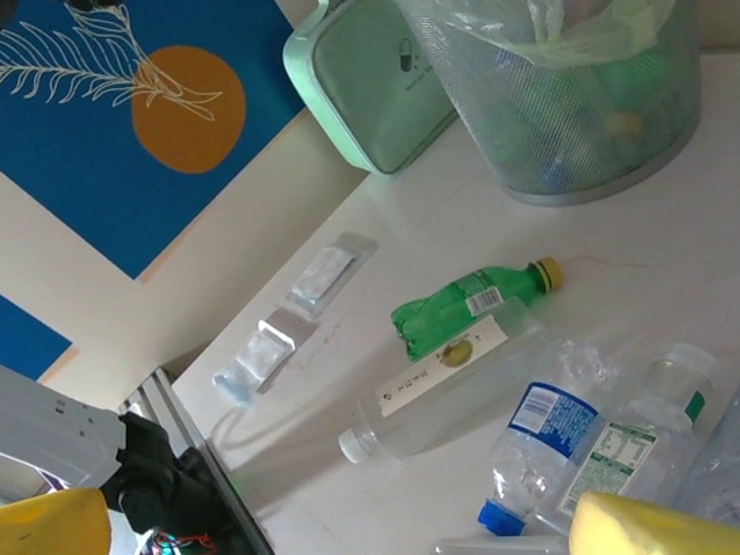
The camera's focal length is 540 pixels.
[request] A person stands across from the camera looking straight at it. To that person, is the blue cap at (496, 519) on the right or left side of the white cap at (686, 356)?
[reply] right
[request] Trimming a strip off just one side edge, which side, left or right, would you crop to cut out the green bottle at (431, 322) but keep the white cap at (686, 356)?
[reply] left
